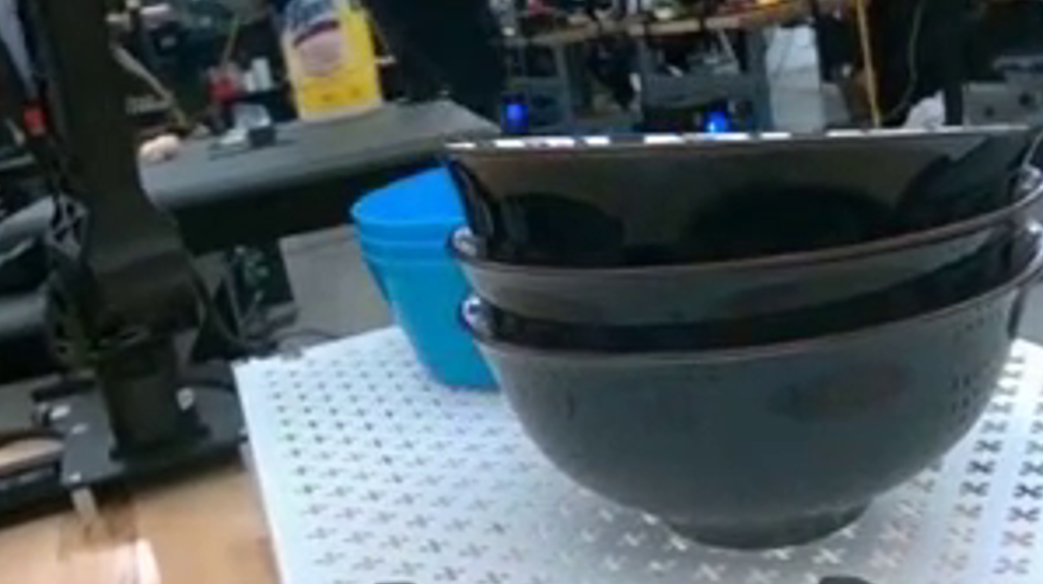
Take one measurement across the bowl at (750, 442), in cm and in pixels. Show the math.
Real span ≈ 8.7 cm
Edge pixels: (530, 436), (996, 379)
Span in pixels = √((996 - 530)² + (436 - 379)²) = 469 px
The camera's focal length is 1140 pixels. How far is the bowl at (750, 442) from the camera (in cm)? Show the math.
Depth = focal length · real span / span in pixels = 1140 · 8.7 / 469 = 21.1 cm
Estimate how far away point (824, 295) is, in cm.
18.4
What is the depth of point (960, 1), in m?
3.52
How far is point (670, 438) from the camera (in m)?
0.20
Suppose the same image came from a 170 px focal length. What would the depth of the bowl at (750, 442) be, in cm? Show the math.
Depth = focal length · real span / span in pixels = 170 · 8.7 / 469 = 3.2 cm
